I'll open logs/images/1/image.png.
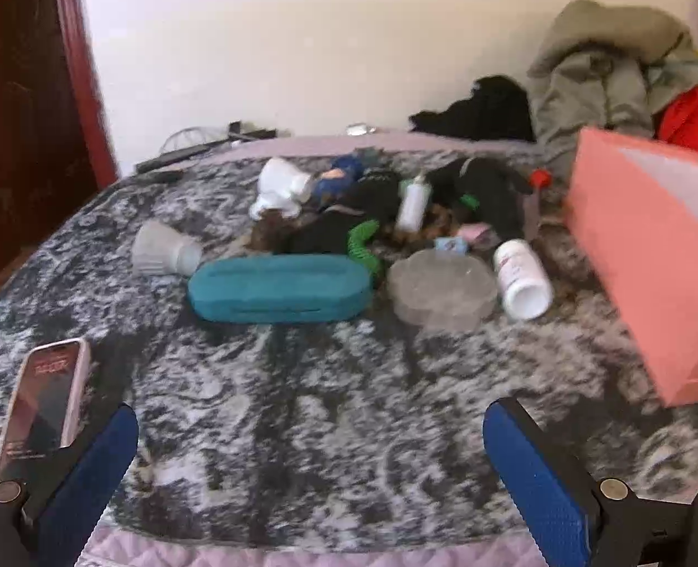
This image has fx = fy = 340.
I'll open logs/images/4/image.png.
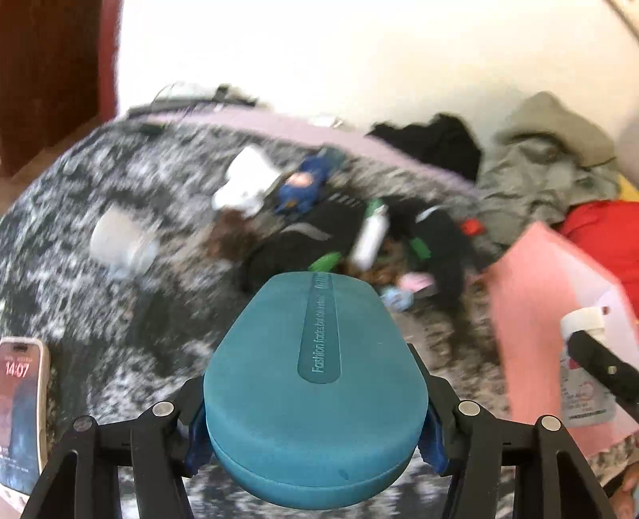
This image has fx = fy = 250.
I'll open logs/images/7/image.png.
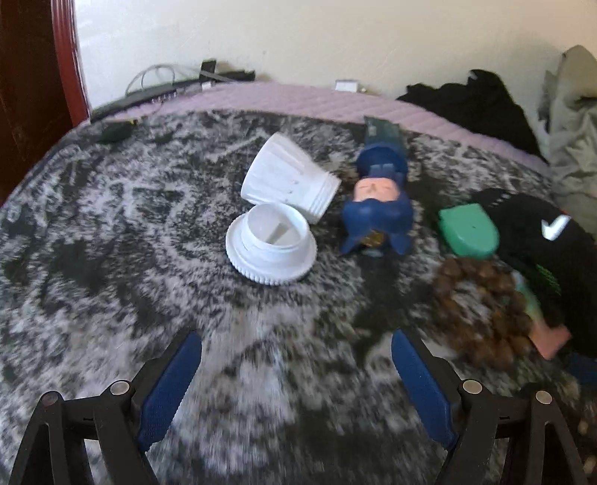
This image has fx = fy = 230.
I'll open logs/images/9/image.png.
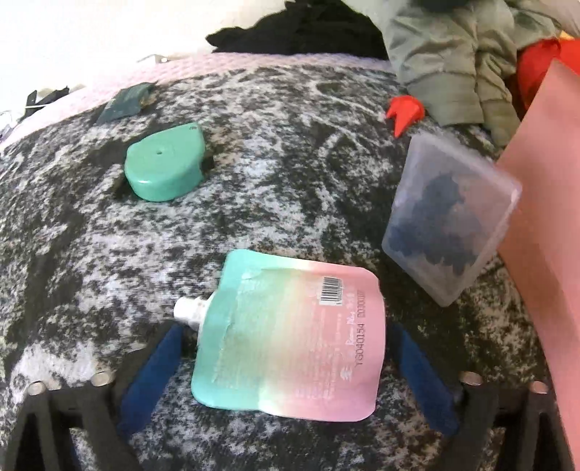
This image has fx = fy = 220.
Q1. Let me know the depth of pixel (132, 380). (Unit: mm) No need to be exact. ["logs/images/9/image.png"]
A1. 57 mm

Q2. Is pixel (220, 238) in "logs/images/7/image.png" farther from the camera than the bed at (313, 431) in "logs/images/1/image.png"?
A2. no

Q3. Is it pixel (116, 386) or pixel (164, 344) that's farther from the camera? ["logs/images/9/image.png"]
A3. pixel (164, 344)

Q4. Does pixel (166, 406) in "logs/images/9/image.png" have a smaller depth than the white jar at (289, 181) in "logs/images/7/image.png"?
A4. yes

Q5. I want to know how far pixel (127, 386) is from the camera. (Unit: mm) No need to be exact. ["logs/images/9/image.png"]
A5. 54 mm

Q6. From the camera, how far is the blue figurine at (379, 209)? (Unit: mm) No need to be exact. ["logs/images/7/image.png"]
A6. 149 mm

